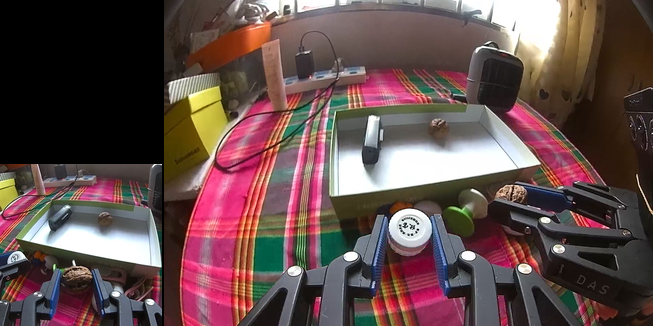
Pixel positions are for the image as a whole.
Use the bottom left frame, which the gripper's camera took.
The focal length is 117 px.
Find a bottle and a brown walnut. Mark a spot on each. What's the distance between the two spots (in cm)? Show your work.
Bottle: at (16, 258), depth ≈ 14.0 cm
Brown walnut: at (77, 281), depth ≈ 10.1 cm
Difference across the image ≈ 8.0 cm
Depth difference = 14.0 - 10.1 = 3.9 cm
Straight-line distance = sqrt(difference across the image^2 + depth difference^2) = sqrt(8.0^2 + 3.9^2) = 8.9 cm
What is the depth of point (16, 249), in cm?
22.9
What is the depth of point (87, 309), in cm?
13.2
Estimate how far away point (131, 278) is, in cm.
14.9
